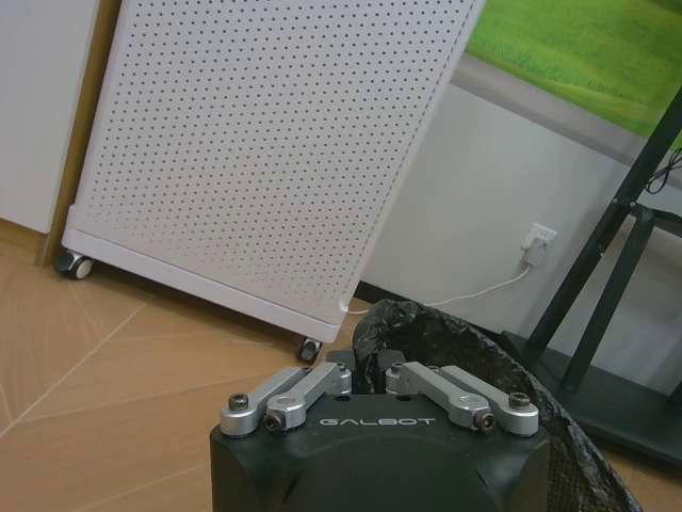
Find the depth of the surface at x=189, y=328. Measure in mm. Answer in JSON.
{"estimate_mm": 814}
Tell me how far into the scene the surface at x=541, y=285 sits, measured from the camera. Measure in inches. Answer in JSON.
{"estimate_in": 53.0}
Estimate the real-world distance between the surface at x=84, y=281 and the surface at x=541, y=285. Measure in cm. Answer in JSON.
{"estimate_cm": 126.4}
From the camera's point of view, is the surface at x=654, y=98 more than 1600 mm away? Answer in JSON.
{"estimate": false}
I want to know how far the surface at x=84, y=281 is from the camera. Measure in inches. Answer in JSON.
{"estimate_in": 32.1}
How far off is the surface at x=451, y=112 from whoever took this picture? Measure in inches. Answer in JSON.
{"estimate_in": 46.7}
